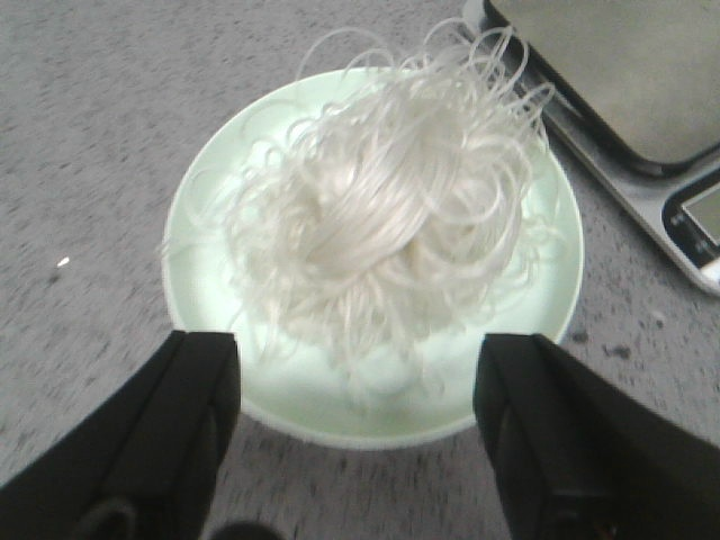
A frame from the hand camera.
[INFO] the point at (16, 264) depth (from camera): 0.266 meters.
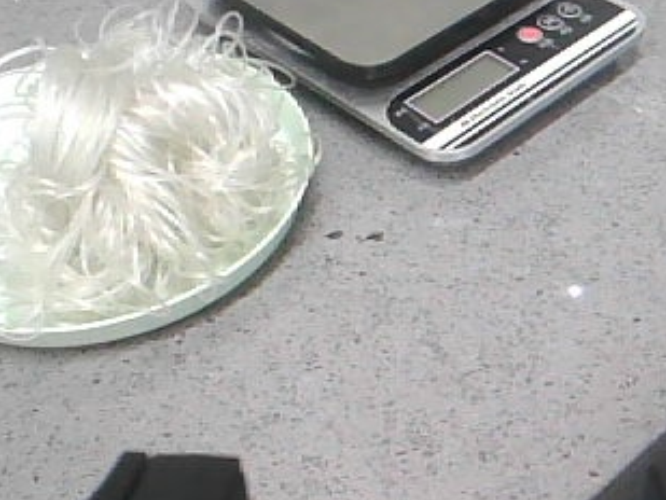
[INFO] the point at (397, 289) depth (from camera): 0.421 meters.
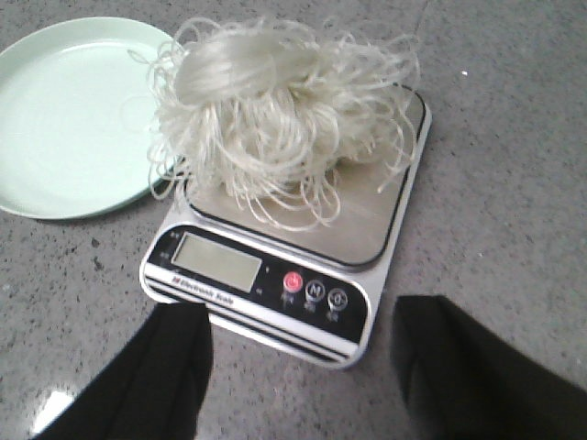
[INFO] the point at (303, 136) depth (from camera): 0.246 meters.
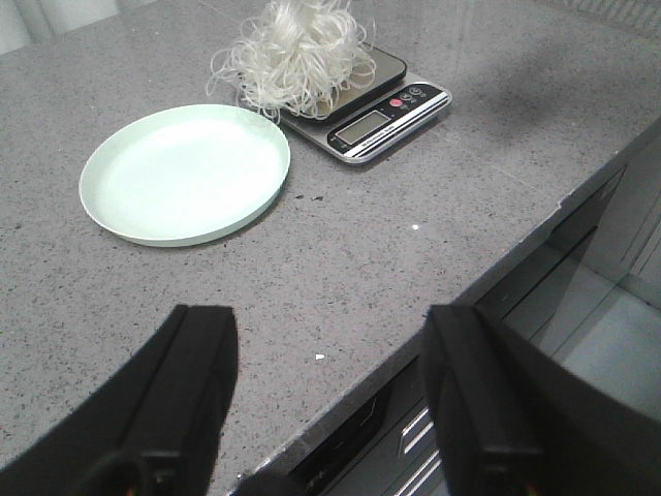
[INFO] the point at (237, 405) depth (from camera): 0.317 meters.
